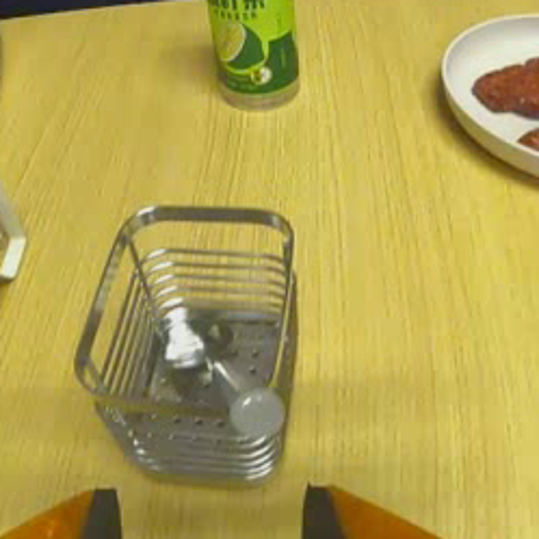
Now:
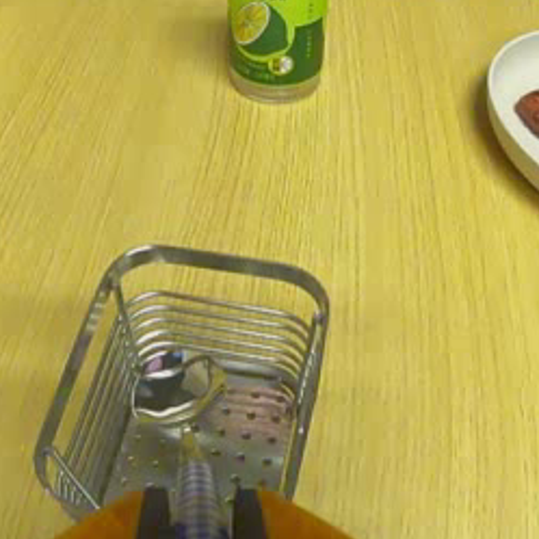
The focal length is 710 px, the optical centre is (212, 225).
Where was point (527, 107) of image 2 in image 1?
[481, 87]
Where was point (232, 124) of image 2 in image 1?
[225, 131]
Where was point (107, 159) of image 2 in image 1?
[122, 169]
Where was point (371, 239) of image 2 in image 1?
[351, 210]
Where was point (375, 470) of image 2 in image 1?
[368, 393]
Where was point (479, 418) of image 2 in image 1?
[456, 345]
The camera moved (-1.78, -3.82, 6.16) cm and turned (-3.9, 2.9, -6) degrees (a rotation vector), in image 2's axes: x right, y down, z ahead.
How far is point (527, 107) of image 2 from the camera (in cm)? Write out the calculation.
In image 1: (481, 87)
Lens distortion: too large to triangulate
Depth by eye ≈ 39.9 cm
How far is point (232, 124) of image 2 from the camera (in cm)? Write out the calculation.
In image 1: (225, 131)
Lens distortion: too large to triangulate
Depth by eye ≈ 41.9 cm
